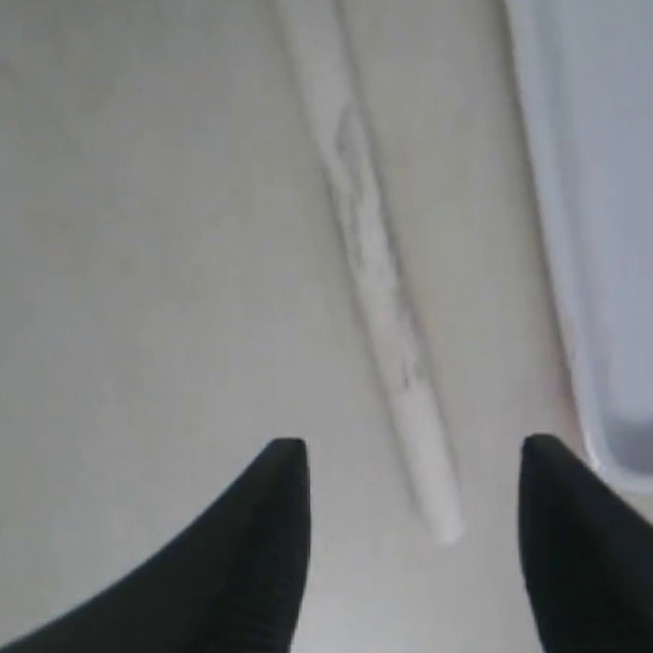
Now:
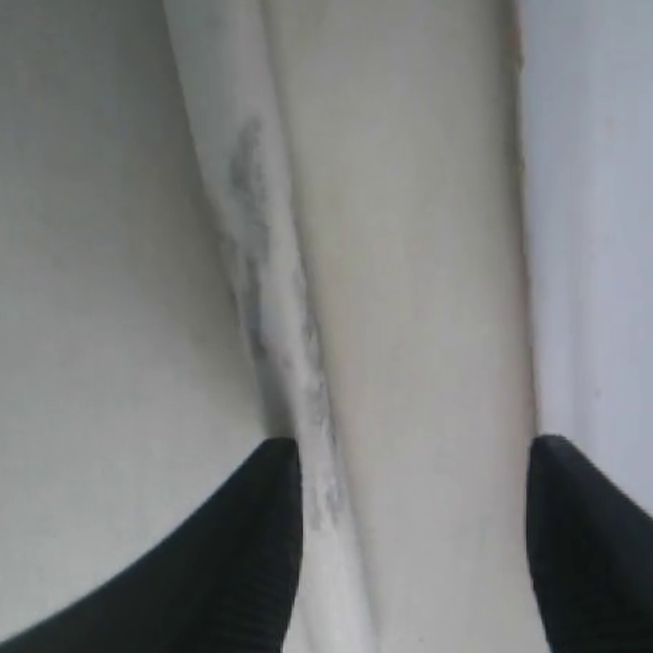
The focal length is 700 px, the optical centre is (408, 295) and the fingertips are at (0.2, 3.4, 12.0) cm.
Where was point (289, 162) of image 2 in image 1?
[369, 131]
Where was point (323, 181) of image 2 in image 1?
[392, 142]
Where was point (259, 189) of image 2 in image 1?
[352, 152]
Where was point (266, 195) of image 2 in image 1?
[357, 156]
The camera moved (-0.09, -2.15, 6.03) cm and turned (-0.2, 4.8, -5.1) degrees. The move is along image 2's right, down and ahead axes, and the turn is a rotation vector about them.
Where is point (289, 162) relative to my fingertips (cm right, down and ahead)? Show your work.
Same point in image 1: (369, 131)
Lens distortion: small
With the camera's turn undone = (369, 131) rotated by (0.2, -4.8, 5.1) degrees = (325, 122)
Parallax in y = 122 - 162 = -40 px
Pixels from centre = 122 - 295 = -173 px
Depth = (focal length * move down - pixels from centre * move ahead) / parallax = (700 * (-2.15) - (-173) * 6.03) / (-40) = (-1505 - (-1043.19)) / (-40) = -461.81 / (-40) = 11.5 cm
Right of the camera = (x - centre x) * depth / focal length = (289 - 408) * 11.5 / 700 = -2.0 cm
Down from the camera = (y - centre y) * depth / focal length = (162 - 295) * 11.5 / 700 = -2.2 cm
From the fingertips = (right, down, depth) - fingertips = (-2.0, -2.2, 11.5) - (0.2, 3.4, 12.0) = (-2.2, -5.6, -0.5) cm
Would the fingertips close on that exact spot? no
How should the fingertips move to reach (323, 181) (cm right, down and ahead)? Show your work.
Same point in image 1: (392, 142)
Lens distortion: small
With the camera's turn undone = (392, 142) rotated by (0.2, -4.8, 5.1) degrees = (347, 135)
Parallax in y = 135 - 181 = -46 px
Pixels from centre = 135 - 295 = -160 px
Depth = (focal length * move down - pixels from centre * move ahead) / parallax = (700 * (-2.15) - (-160) * 6.03) / (-46) = (-1505 - (-964.8)) / (-46) = -540.2 / (-46) = 11.7 cm
Right of the camera = (x - centre x) * depth / focal length = (323 - 408) * 11.7 / 700 = -1.4 cm
Down from the camera = (y - centre y) * depth / focal length = (181 - 295) * 11.7 / 700 = -1.9 cm
From the fingertips = (right, down, depth) - fingertips = (-1.4, -1.9, 11.7) - (0.2, 3.4, 12.0) = (-1.6, -5.3, -0.3) cm
Would the fingertips close on that exact spot? no
